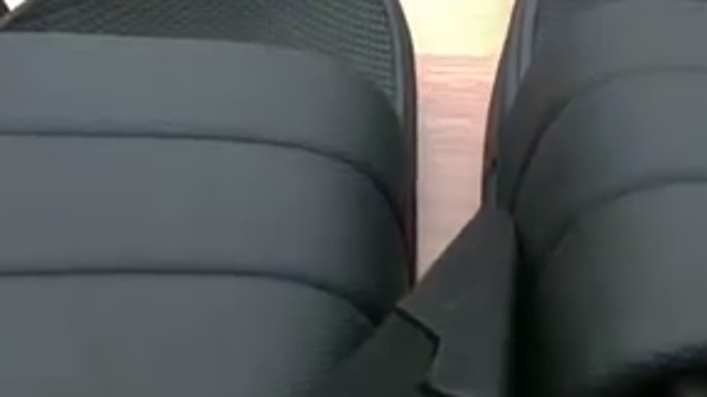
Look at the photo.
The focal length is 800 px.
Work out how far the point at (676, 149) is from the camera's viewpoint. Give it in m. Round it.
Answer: 0.08
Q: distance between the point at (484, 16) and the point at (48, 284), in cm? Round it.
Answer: 18
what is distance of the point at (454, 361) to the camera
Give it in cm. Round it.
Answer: 7
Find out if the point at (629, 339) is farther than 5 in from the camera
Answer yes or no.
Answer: no
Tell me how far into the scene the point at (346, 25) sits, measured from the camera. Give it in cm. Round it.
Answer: 15
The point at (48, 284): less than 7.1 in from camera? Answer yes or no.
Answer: yes
